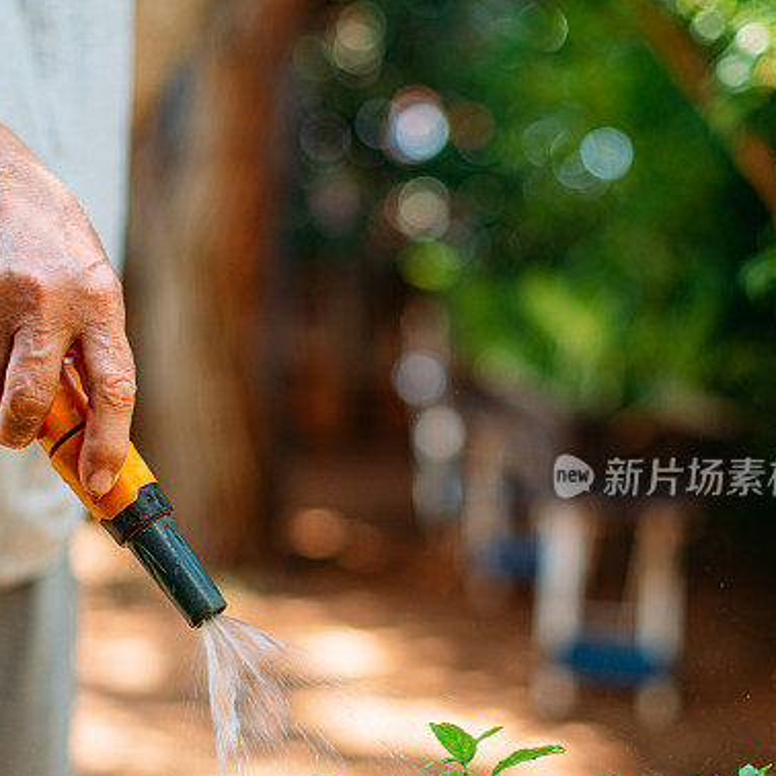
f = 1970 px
**Report the depth value at the hose nozzle at (130, 510). Measure in cm. A rough figure will do. Don't use digits.**
fifty-one centimetres

